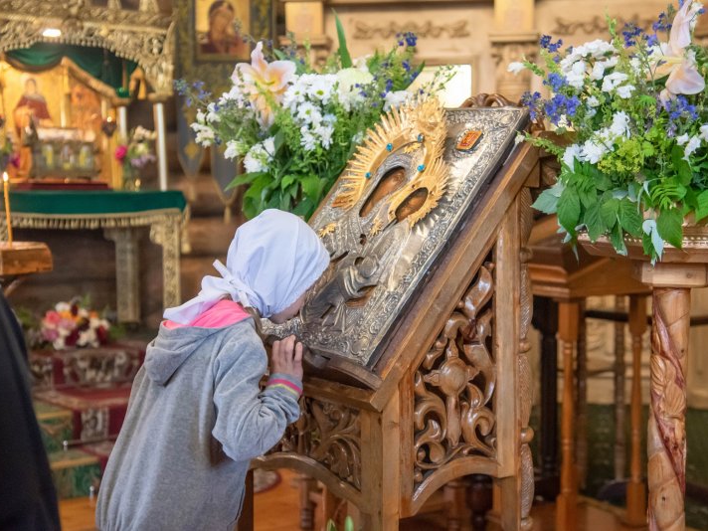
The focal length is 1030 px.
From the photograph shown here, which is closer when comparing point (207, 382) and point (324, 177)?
point (207, 382)

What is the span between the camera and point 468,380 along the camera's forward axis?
2.43 metres

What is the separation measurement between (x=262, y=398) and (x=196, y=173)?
583 cm

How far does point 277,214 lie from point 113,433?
316cm

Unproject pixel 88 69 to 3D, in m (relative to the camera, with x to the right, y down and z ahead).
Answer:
(-1.83, -1.35, 7.13)

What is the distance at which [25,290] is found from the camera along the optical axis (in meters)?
7.15

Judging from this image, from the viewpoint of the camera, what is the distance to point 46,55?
6.99 meters

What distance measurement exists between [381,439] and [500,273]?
1.65ft

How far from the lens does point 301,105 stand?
2.98 metres

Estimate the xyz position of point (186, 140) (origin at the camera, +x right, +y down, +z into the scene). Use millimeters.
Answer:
(-1257, -936, 7766)

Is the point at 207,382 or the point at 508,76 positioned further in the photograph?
the point at 508,76

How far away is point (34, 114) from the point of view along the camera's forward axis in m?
7.07

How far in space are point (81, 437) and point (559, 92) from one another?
347 centimetres

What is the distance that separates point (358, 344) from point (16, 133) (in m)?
5.28

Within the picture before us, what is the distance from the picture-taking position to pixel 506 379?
247 centimetres

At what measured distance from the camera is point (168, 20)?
23.1 feet

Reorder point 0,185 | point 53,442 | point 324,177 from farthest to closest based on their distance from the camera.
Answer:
point 0,185 → point 53,442 → point 324,177

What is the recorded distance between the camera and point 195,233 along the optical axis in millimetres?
7961

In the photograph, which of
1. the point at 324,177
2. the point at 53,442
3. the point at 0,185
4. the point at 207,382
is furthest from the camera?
the point at 0,185

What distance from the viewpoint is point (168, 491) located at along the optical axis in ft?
7.02

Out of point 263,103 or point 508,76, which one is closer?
point 263,103

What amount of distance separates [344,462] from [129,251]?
5146mm

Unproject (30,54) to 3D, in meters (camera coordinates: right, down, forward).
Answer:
(-2.17, -1.42, 6.96)
